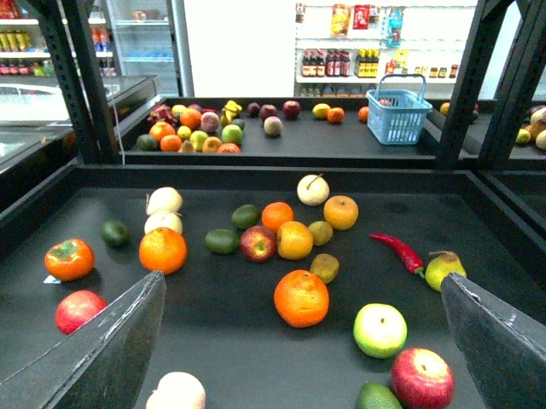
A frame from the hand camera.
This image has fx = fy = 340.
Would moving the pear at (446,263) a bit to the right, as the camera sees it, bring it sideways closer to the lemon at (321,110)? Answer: no
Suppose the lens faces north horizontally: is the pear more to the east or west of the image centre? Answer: east
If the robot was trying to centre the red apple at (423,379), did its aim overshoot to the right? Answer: no
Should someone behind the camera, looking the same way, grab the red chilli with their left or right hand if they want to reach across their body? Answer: left
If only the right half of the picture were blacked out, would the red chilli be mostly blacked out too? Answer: yes
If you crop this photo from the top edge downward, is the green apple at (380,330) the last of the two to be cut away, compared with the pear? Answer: yes
